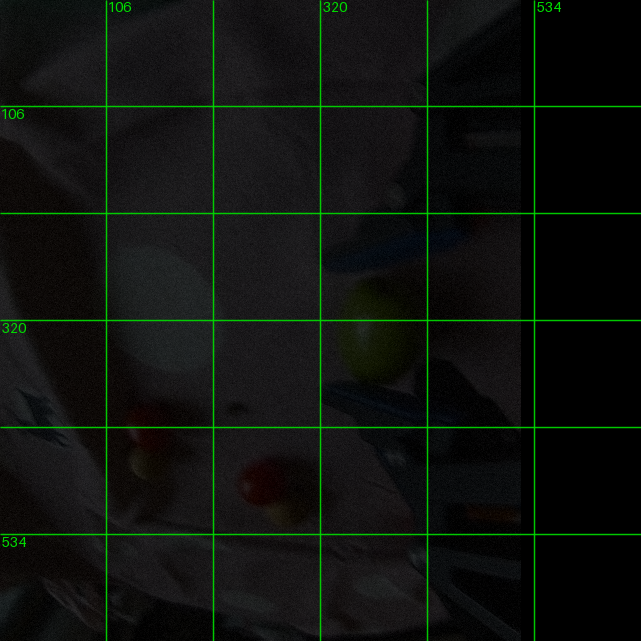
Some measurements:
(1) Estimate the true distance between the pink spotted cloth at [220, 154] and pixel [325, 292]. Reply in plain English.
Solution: ~6.6 cm
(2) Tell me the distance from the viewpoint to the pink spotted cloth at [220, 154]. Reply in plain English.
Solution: That's 11.4 cm.
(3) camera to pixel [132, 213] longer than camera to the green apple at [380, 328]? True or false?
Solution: True
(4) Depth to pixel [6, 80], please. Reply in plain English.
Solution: 8.4 cm, roughly.
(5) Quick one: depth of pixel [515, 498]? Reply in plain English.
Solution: About 4.3 cm.
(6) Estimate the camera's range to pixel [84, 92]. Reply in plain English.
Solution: It's about 9.2 cm away.
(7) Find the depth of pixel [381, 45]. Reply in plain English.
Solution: Close to 7.1 cm.
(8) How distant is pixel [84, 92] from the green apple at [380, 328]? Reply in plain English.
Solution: That's roughly 13.0 cm.
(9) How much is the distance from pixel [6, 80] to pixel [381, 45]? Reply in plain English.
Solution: About 13.6 cm, straight-line.
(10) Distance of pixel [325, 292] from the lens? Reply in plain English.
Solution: That's 13.5 cm.
